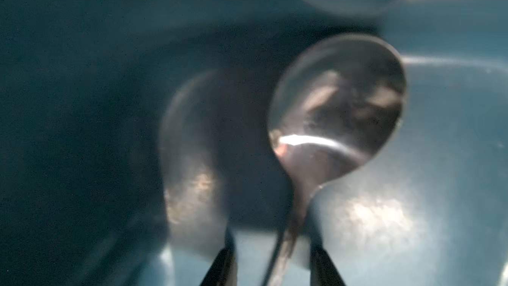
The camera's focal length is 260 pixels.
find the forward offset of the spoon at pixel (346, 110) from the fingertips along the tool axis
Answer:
0.7 centimeters
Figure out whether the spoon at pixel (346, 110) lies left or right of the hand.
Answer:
Right
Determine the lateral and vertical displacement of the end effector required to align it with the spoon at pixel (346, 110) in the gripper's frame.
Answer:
Right: 2.4 centimeters, up: 5.6 centimeters
